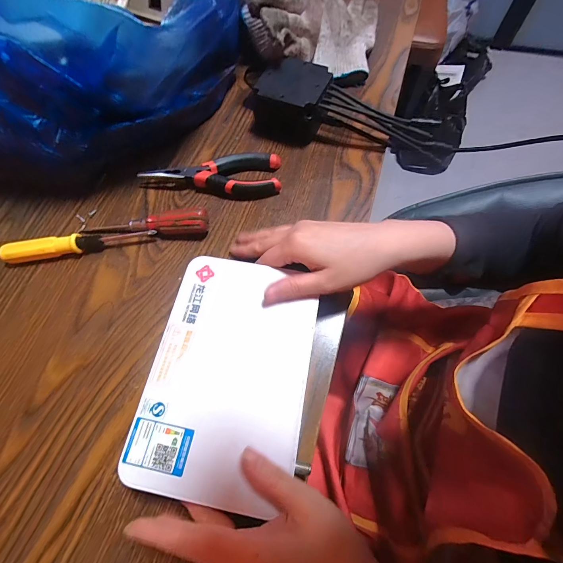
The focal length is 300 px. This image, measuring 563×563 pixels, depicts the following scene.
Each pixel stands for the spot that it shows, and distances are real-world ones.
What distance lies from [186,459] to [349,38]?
528 millimetres

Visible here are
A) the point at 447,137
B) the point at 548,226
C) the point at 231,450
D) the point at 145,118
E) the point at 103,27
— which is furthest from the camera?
the point at 447,137

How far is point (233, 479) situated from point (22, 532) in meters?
0.168

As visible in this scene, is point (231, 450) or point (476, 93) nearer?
point (231, 450)

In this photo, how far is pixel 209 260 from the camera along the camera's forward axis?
271mm

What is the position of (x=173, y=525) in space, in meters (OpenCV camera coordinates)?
(-0.063, 0.142, 0.173)

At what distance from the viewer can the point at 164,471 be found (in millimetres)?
207

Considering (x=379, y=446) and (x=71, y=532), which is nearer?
(x=71, y=532)

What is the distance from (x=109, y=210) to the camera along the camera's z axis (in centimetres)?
33.8

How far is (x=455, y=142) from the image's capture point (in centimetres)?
108.8

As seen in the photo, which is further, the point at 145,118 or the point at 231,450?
the point at 145,118

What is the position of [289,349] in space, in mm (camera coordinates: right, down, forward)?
(7, 55, 241)

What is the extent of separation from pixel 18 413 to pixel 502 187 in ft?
2.221

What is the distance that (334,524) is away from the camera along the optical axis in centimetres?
18.1

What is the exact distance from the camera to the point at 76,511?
227 millimetres

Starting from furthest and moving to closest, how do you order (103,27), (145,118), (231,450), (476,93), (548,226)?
(476,93) > (145,118) > (548,226) > (103,27) > (231,450)

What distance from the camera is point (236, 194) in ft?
1.100

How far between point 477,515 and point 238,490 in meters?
0.159

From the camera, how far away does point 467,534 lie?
190 mm

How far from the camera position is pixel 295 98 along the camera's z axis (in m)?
0.329

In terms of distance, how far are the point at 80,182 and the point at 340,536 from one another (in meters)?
0.408

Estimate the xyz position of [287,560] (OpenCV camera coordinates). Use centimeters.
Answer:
(0.3, 15.2, 16.2)

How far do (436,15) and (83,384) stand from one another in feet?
4.283
